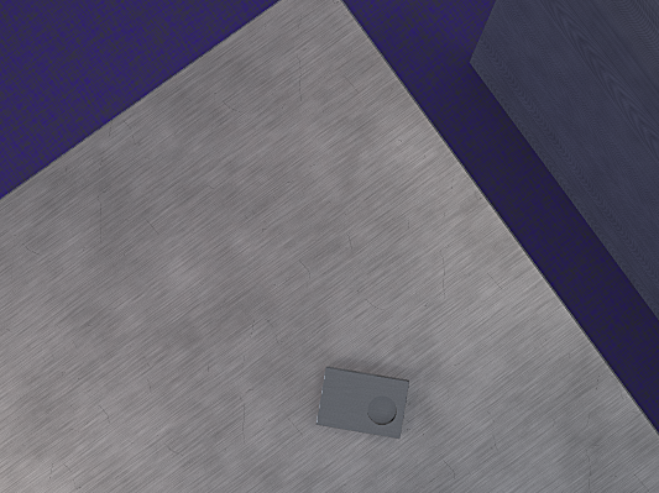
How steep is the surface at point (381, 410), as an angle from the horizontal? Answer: 0°
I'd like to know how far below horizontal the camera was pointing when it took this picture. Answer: 85°
